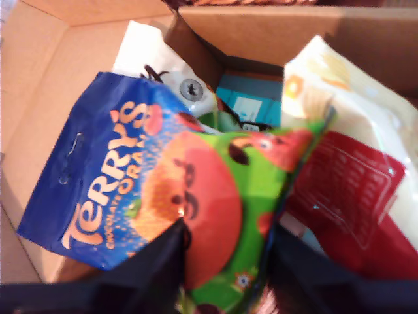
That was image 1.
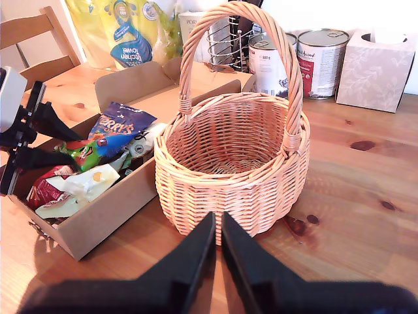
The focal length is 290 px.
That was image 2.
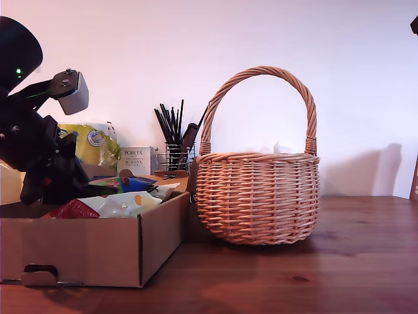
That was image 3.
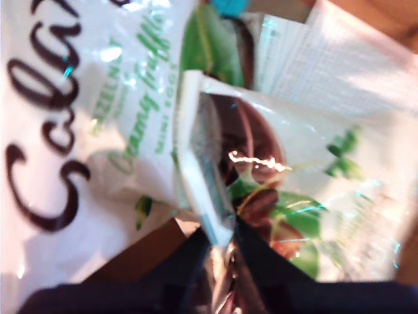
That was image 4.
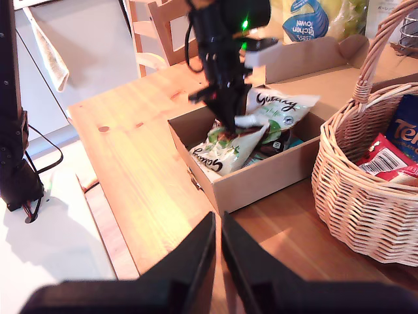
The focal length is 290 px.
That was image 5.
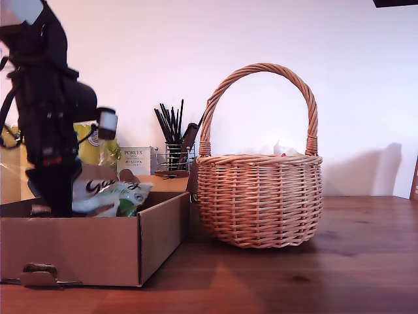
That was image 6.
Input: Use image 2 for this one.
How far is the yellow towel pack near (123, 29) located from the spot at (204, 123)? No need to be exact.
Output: 48 centimetres
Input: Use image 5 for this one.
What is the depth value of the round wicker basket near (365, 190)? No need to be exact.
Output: 28 centimetres
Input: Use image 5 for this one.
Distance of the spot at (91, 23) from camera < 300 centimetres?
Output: yes
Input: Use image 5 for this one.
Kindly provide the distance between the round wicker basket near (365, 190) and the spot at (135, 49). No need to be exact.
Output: 130 centimetres
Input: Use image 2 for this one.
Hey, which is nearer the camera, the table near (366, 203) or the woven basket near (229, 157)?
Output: the table
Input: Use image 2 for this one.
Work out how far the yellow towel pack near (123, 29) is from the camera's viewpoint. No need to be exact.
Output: 78 centimetres
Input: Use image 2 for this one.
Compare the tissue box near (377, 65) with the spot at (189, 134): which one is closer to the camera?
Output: the spot at (189, 134)
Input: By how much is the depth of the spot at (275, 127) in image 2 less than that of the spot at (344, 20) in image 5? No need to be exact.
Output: 23 centimetres
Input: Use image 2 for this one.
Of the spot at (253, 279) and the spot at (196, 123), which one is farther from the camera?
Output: the spot at (196, 123)
